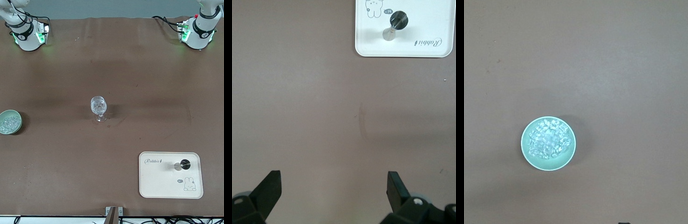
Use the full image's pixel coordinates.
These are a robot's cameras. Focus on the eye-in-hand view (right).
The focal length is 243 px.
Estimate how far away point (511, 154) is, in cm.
64.9
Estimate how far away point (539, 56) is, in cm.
61.4
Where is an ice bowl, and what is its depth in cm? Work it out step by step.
Location: (550, 144)
Endpoints: (520, 143), (576, 143)
Span in the image = 576 − 520 = 56 px
True span ≈ 13.8 cm
Depth = focal length × true span ÷ span in the image = 243 × 13.8 ÷ 56 = 59.9 cm
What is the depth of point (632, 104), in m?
0.622
